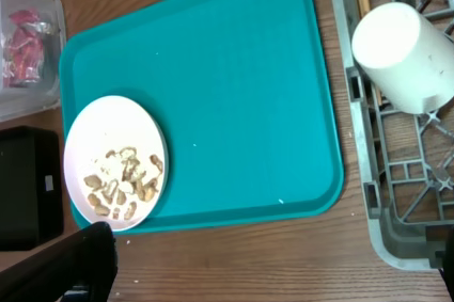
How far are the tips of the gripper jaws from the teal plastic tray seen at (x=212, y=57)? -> About 0.384 m from the teal plastic tray.
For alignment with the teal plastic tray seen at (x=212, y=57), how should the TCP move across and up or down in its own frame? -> Shift 0.090 m left and 0.047 m down.
